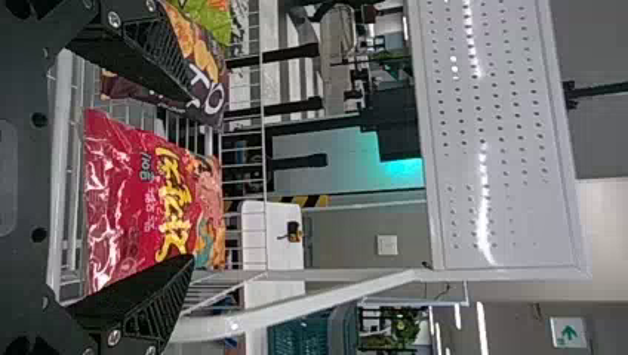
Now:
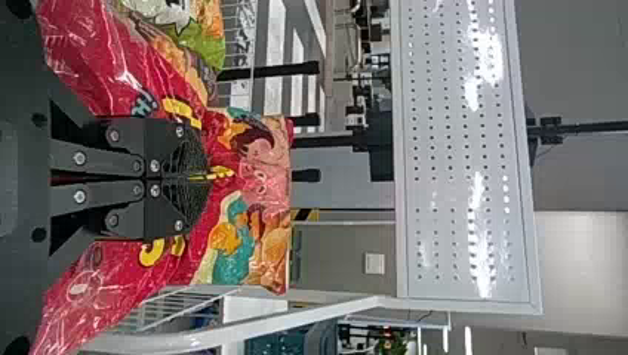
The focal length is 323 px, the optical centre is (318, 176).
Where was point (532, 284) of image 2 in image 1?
[577, 246]
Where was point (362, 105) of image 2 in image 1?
[360, 89]
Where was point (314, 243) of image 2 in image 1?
[325, 229]
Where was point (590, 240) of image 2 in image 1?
[605, 207]
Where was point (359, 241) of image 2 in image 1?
[371, 224]
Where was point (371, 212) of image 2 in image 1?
[380, 194]
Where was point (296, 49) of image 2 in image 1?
[291, 36]
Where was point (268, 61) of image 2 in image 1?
[264, 49]
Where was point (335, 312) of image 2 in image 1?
[373, 289]
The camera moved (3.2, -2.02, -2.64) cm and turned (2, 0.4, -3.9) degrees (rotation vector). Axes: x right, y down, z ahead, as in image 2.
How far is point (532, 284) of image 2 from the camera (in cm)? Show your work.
In image 1: (577, 246)
Lens distortion: small
Without the rotation = (577, 246) rotated by (-2, -0.4, 3.9) degrees = (570, 275)
Shift in x = 570 - 532 = 38 px
Pixels from centre = 570 - 318 = 252 px
Depth = (focal length * move right - pixels from centre * move ahead) / shift = (323 * 3.2 - 252 * (-2.64)) / 38 = (1033.6 - (-665.28)) / 38 = 1698.88 / 38 = 44.7 cm
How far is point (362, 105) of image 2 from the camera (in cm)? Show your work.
In image 1: (360, 89)
Lens distortion: small
Without the rotation = (360, 89) rotated by (-2, -0.4, 3.9) degrees = (363, 104)
Shift in x = 363 - 362 = 1 px, too small to triangulate
Estimated depth ≈ 929.1 cm
